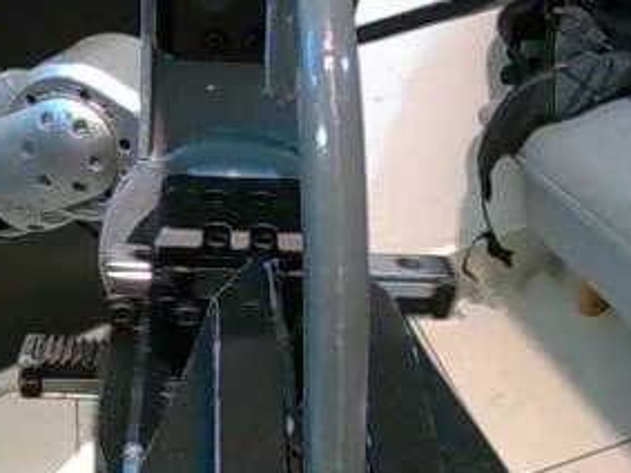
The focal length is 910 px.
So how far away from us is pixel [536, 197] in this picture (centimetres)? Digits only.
107.2
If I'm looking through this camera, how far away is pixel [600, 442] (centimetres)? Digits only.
107.8
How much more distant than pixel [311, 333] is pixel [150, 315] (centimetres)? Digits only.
10.6
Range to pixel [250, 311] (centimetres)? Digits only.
8.5
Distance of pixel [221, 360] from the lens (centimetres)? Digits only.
8.1
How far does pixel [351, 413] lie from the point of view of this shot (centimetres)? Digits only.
6.8
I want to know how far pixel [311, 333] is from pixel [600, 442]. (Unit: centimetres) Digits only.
108.4
